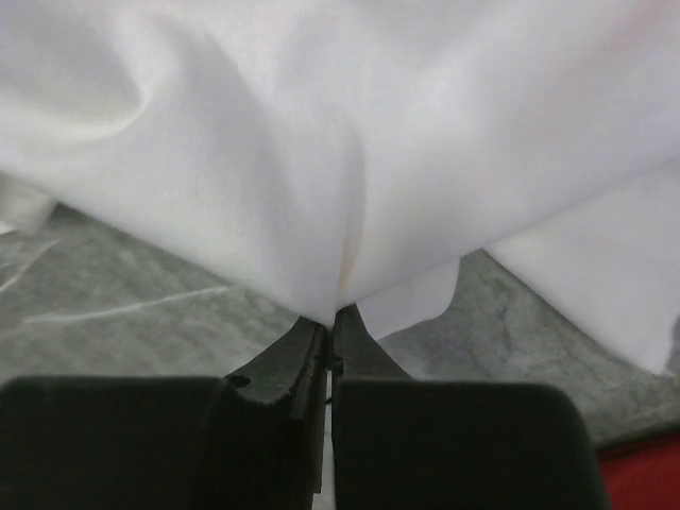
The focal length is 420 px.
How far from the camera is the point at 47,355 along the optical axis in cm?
20.4

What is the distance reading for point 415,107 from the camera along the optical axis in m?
0.122

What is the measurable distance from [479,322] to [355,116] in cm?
12.5

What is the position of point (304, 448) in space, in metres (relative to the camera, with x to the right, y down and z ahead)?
(-0.006, 0.028, 0.060)

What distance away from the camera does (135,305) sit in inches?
7.62

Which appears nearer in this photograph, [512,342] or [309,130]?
[309,130]

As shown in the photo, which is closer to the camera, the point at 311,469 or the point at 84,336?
the point at 311,469

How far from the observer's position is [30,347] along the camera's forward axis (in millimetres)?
202

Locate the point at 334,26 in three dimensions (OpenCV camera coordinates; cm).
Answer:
(-0.4, -6.3, 11.6)

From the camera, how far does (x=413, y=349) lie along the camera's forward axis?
0.207 metres

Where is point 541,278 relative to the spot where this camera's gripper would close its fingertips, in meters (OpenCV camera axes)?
(0.094, -0.006, 0.043)

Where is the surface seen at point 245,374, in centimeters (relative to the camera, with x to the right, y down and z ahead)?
(-1.9, 2.3, 7.8)

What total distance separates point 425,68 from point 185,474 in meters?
0.119

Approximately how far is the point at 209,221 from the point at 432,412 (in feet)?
0.286

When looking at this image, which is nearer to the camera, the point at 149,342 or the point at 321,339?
the point at 321,339

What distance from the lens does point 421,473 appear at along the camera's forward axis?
0.029 metres

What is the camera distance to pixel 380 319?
0.642 feet

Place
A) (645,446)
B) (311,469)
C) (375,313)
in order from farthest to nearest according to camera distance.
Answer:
(645,446) → (375,313) → (311,469)

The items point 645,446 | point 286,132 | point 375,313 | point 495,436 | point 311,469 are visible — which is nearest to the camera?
point 495,436

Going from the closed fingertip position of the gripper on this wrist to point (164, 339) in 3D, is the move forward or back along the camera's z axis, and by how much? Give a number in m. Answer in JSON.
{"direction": "forward", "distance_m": 0.053}

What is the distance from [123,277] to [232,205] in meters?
0.110

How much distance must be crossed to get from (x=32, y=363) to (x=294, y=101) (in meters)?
0.194

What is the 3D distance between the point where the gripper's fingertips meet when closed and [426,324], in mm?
70

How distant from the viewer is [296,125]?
11.8 centimetres

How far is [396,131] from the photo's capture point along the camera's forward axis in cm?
12.3

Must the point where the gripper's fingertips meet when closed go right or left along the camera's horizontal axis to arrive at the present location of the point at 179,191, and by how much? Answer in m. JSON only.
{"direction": "left", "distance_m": 0.037}

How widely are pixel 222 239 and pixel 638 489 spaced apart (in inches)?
10.09
